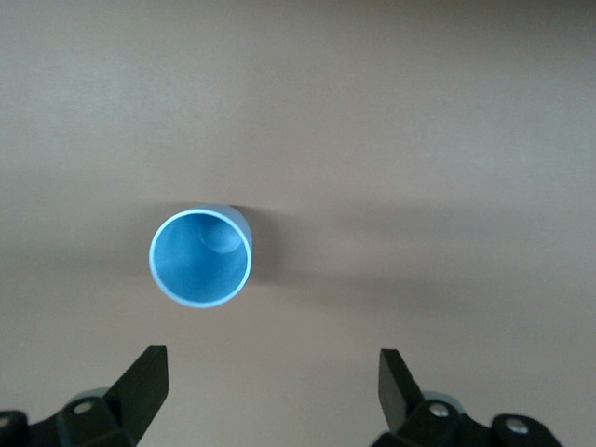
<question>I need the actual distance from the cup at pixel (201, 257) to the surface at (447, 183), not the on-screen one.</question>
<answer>266 millimetres</answer>
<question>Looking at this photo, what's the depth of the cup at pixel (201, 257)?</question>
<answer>361 millimetres</answer>
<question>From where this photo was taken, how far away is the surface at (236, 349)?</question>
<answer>408 millimetres</answer>
